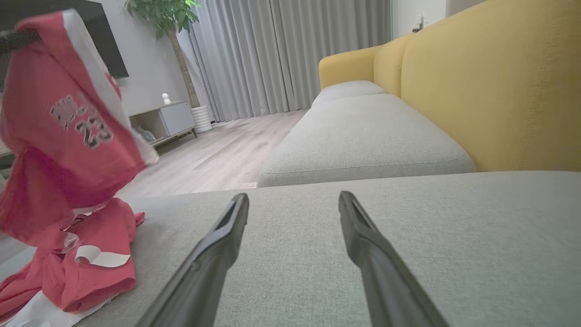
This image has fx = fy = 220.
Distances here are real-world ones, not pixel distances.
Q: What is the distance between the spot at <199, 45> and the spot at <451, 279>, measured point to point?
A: 4.179 meters
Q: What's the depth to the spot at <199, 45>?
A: 3.390 meters
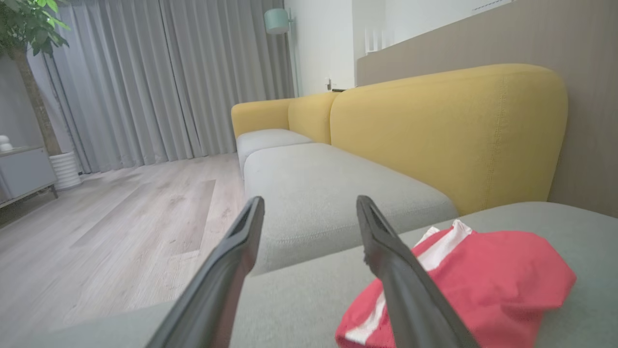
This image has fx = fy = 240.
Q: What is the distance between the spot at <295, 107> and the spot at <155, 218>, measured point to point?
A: 1.520 meters
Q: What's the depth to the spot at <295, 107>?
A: 2.290 meters
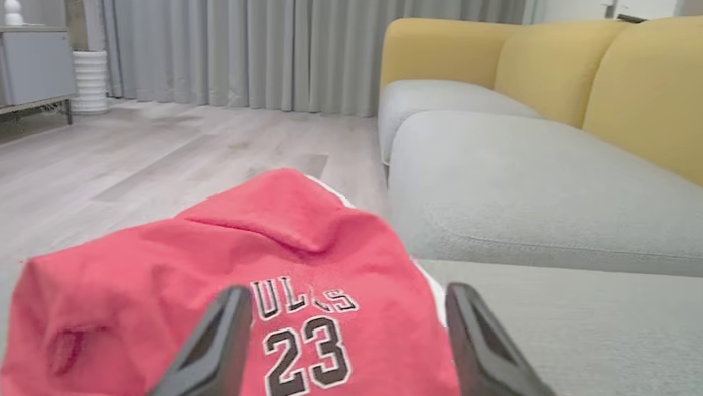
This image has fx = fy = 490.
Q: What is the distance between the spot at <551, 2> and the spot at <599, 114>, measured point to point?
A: 1.681 meters
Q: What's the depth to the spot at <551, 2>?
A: 2.914 meters
